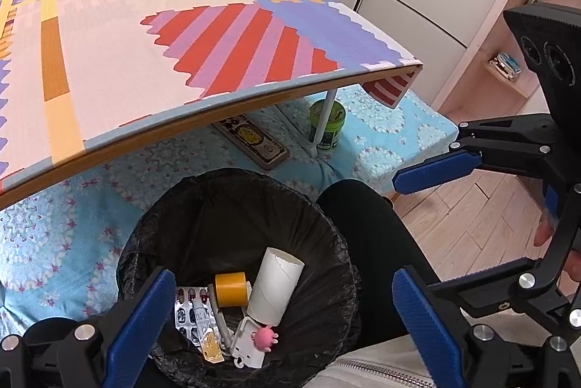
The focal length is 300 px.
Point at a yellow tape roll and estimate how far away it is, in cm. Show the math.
Location: (229, 284)
Endpoints: (215, 291), (246, 288)
Apparent size = √((246 − 215)² + (291 − 288)²) = 31 px
Real size ≈ 4.1 cm
Distance from the camera = focal length × real size ÷ apparent size = 300 × 4.1 ÷ 31 = 39.7 cm
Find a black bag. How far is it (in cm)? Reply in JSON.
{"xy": [216, 223], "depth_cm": 35.1}
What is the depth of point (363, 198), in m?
0.460
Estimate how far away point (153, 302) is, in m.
0.093
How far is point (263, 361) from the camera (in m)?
0.357
